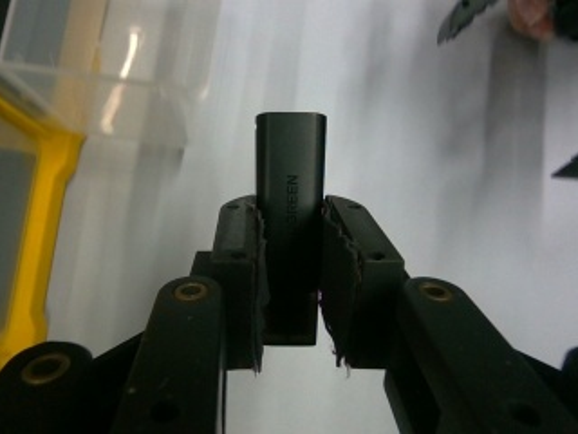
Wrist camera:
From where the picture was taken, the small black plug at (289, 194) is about 0.091 metres away.
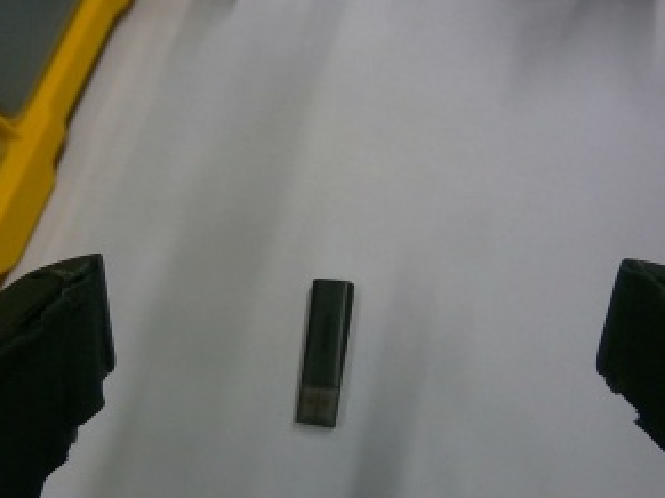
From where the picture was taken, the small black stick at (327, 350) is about 0.206 metres away.
